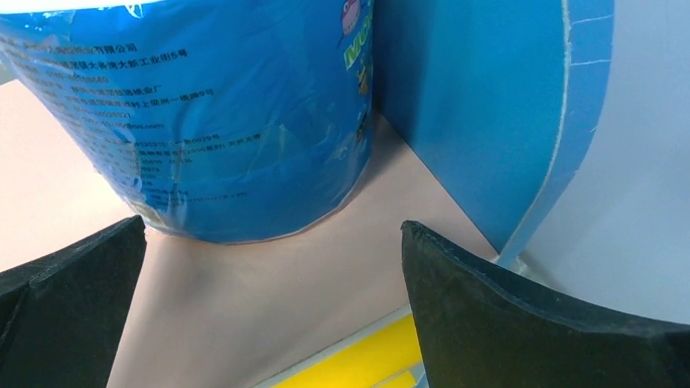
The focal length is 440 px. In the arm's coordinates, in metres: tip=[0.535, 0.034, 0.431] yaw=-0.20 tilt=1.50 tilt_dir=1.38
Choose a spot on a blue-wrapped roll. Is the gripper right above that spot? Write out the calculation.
Blue-wrapped roll: at (184, 86)
Where the gripper would land: (269, 229)
Error right in the image: about -0.004 m
Error up in the image: about -0.003 m
Image right, in the arm's axes = (cos(yaw), sin(yaw)) = (cos(-0.20), sin(-0.20)) = (0.980, -0.199)
Image up, in the arm's axes = (-sin(yaw), cos(yaw)) = (0.199, 0.980)
Move = error right * image right + error up * image up = -0.004 * (0.980, -0.199) + (-0.003) * (0.199, 0.980) = (-0.005, -0.002) m
Target = tip + move = (0.535, 0.034) + (-0.005, -0.002) = (0.530, 0.032) m
Distance to move = sqrt((-0.005)^2 + (-0.002)^2) = 0.005 m
Lined up (within 0.02 m)? 0.005 < 0.02, so yes
